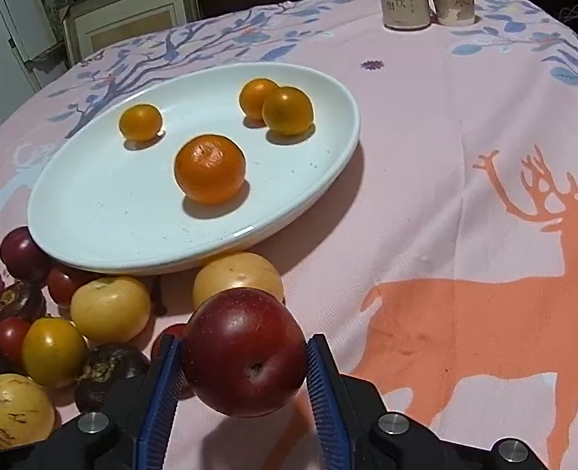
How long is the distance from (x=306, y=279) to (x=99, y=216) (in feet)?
0.55

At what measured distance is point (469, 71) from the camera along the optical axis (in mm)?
354

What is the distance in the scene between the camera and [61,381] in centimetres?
17.4

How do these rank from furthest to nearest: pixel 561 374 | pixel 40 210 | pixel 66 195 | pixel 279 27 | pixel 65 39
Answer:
pixel 65 39
pixel 279 27
pixel 66 195
pixel 40 210
pixel 561 374

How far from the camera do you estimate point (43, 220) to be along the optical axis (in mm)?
255

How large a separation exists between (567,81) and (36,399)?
46.4 cm

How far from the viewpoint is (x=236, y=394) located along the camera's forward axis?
10.2 centimetres

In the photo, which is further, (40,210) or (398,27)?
(398,27)

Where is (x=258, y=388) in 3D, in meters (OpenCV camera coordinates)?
(-0.008, 0.041, 0.103)

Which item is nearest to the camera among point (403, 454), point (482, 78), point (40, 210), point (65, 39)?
point (403, 454)

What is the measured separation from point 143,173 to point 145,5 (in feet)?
4.38

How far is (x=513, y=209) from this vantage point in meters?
0.22

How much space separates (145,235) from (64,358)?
0.10 metres

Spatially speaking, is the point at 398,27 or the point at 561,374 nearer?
the point at 561,374

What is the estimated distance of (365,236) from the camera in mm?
227

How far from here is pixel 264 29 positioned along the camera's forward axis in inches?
21.81

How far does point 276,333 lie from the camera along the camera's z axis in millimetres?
111

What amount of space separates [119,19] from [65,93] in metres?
1.02

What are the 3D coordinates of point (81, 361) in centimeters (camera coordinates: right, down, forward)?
(-10.3, 6.3, 17.9)

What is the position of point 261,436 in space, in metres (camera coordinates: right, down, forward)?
(-0.010, 0.083, 0.154)

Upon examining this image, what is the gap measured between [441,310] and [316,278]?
0.07 m

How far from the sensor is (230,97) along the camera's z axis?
368 millimetres

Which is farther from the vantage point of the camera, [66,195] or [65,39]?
[65,39]
